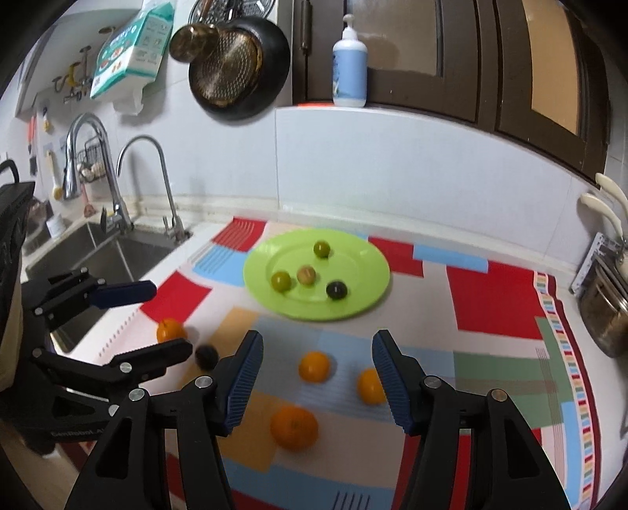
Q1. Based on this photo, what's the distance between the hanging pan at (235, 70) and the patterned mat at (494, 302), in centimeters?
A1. Around 57.9 centimeters, point to point.

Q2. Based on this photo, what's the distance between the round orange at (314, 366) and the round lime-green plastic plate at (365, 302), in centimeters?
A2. Around 11.4 centimeters, point to point.

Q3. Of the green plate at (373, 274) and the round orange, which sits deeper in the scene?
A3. It's the green plate.

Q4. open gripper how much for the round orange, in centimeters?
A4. Close to 3.2 centimeters.

